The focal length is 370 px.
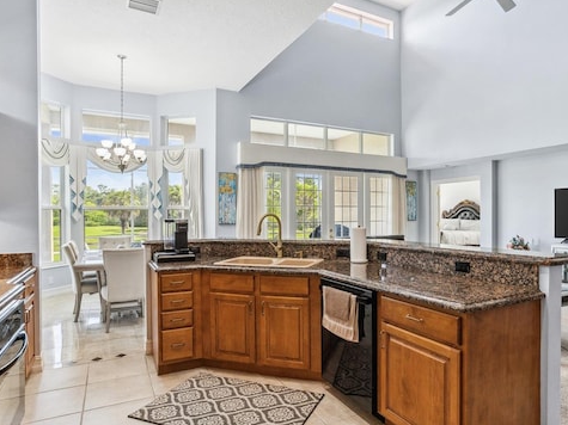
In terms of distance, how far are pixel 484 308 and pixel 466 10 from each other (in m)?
7.29

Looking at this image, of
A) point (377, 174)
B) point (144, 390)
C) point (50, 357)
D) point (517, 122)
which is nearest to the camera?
point (144, 390)

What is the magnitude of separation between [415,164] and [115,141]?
6.04m

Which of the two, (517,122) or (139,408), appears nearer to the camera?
(139,408)

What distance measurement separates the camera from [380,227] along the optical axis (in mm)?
8021

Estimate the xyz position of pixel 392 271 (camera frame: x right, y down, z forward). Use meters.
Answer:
(0.79, 0.43, 2.65)

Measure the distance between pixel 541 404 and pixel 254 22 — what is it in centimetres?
442

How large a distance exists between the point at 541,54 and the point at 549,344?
5.78 m

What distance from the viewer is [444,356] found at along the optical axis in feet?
5.74

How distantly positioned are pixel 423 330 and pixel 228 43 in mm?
4387

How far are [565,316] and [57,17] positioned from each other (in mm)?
7082

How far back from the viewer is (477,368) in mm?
1681

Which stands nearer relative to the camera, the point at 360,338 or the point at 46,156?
the point at 360,338

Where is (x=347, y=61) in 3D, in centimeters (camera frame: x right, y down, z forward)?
(133, -313, 775)

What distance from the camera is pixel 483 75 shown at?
21.9ft

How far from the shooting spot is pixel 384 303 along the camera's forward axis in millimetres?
2144

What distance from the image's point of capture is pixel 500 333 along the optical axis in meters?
1.75

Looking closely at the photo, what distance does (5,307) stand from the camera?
2084mm

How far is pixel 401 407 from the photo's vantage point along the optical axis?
2.03m

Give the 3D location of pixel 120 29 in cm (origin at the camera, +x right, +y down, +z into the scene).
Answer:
(-194, -218, 461)

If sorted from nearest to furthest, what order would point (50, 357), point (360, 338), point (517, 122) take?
point (360, 338) → point (50, 357) → point (517, 122)

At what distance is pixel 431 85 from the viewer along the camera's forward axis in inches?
304

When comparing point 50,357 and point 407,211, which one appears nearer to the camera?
point 50,357
